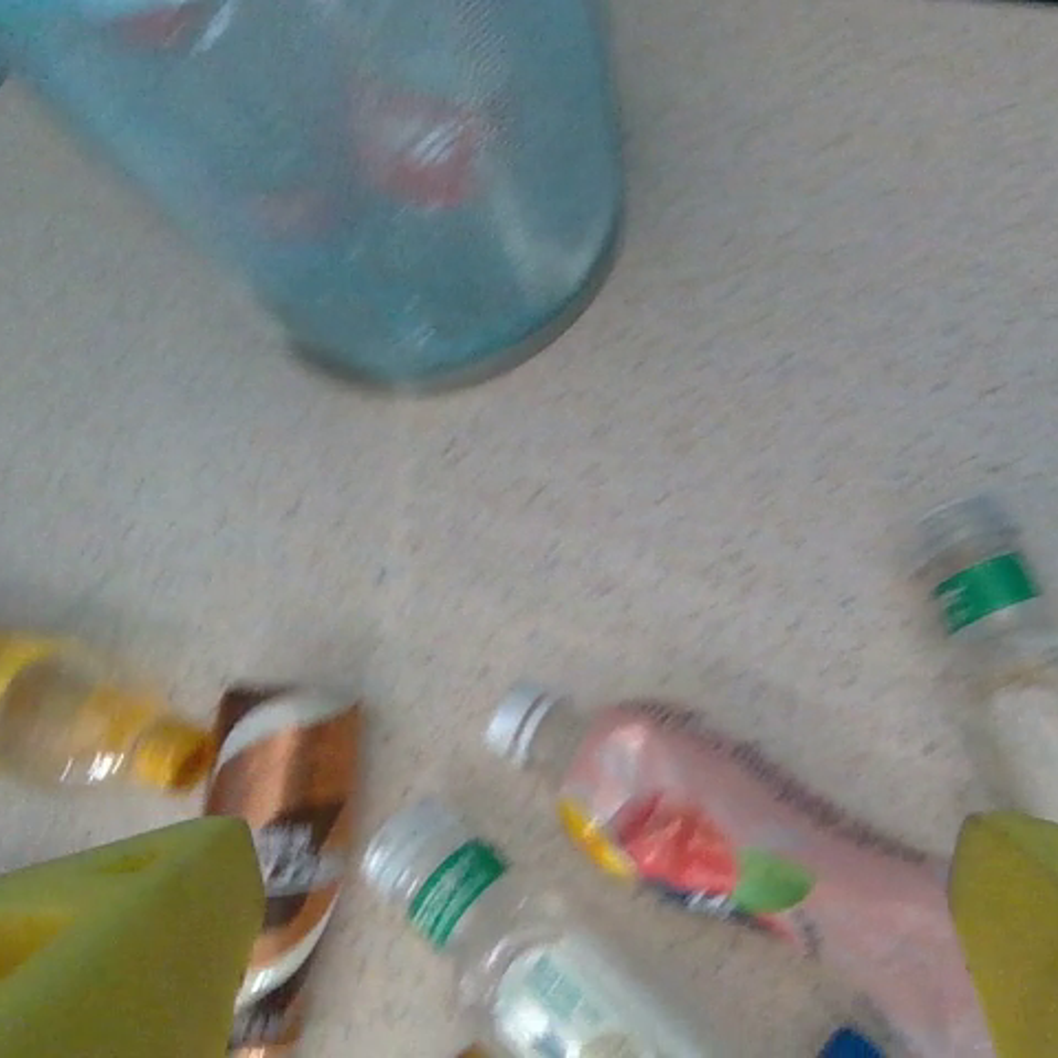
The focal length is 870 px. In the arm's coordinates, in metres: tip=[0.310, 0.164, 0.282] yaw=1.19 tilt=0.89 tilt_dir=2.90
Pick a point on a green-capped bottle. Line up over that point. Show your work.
Green-capped bottle: pixel (521, 948)
Where the gripper would land: (708, 897)
Error right in the image ≈ -0.064 m
Error up in the image ≈ -0.015 m
Image right, in the arm's axes = (cos(yaw), sin(yaw)) = (cos(1.19), sin(1.19)) = (0.372, 0.928)
Image up, in the arm's axes = (-sin(yaw), cos(yaw)) = (-0.928, 0.372)
Move = error right × image right + error up × image up = -0.064 × (0.372, 0.928) + (-0.015) × (-0.928, 0.372) = (-0.010, -0.065) m
Target = tip + move = (0.310, 0.164) + (-0.010, -0.065) = (0.300, 0.099) m
Distance to move = √((-0.010)² + (-0.065)²) = 0.066 m
Lined up before moving (within 0.02 m)? 0.066 ≥ 0.02, so no
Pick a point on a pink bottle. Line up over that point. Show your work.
Pink bottle: pixel (741, 838)
Where the gripper would land: (708, 897)
Error right in the image ≈ 0.012 m
Error up in the image ≈ 0.018 m
Image right, in the arm's axes = (cos(yaw), sin(yaw)) = (cos(1.19), sin(1.19)) = (0.372, 0.928)
Image up, in the arm's axes = (-sin(yaw), cos(yaw)) = (-0.928, 0.372)
Move = error right × image right + error up × image up = 0.012 × (0.372, 0.928) + 0.018 × (-0.928, 0.372) = (-0.012, 0.018) m
Target = tip + move = (0.310, 0.164) + (-0.012, 0.018) = (0.298, 0.182) m
Distance to move = √((-0.012)² + 0.018²) = 0.022 m
Lined up before moving (within 0.02 m)? 0.022 ≥ 0.02, so no
